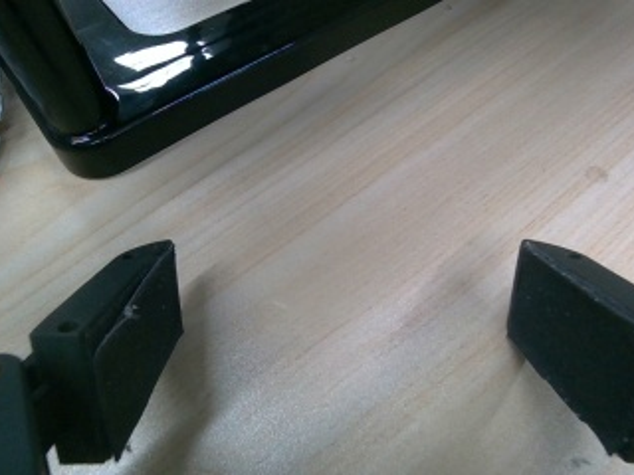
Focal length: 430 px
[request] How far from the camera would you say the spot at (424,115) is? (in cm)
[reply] 13.6 cm.
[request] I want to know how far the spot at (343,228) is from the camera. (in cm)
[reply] Approximately 11.6 cm.
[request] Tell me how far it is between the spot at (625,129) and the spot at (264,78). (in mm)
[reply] About 113 mm apart.
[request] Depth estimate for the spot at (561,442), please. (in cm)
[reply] Its depth is about 9.3 cm.
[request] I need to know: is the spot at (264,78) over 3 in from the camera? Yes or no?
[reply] Yes.
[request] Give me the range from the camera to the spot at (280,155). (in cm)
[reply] Roughly 12.7 cm from the viewpoint.
